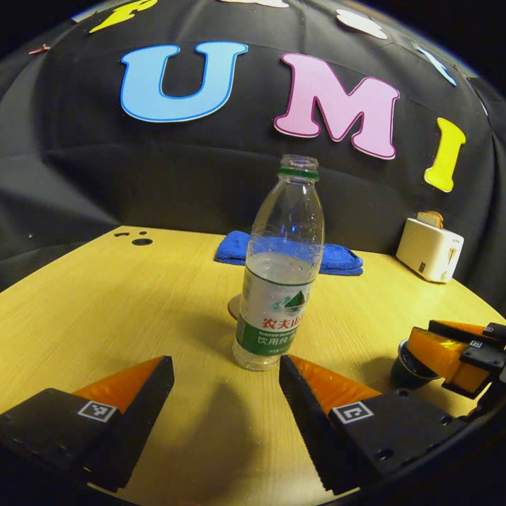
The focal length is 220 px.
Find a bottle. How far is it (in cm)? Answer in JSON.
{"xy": [286, 243], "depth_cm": 14.9}
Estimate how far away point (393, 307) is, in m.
0.33
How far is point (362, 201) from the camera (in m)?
0.53
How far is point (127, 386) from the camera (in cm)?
9.9
